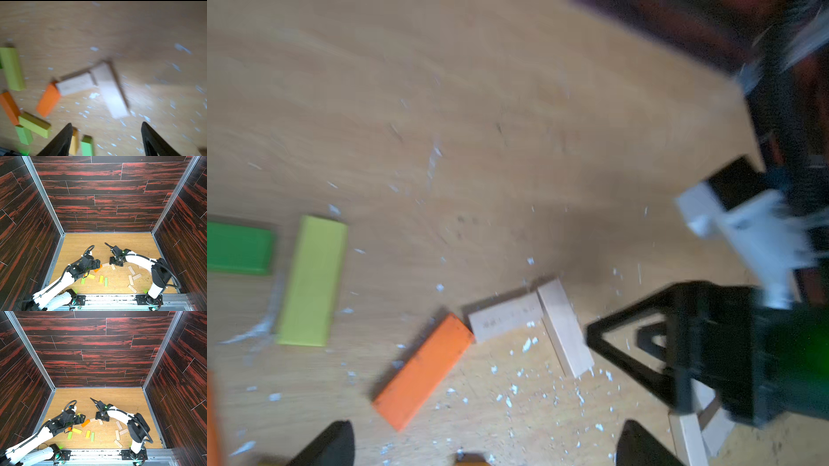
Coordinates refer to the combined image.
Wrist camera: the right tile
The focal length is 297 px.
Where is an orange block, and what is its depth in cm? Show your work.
Location: (423, 370)
Edge pixels: (410, 360), (439, 384)
Apparent size = sqrt((439 - 410)^2 + (384 - 360)^2) = 38 px
Real size: about 2.9 cm
Distance from the camera = focal length * real size / apparent size = 297 * 2.9 / 38 = 22.7 cm
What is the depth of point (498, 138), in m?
0.34
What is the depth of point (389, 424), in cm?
23.0
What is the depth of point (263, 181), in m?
0.23
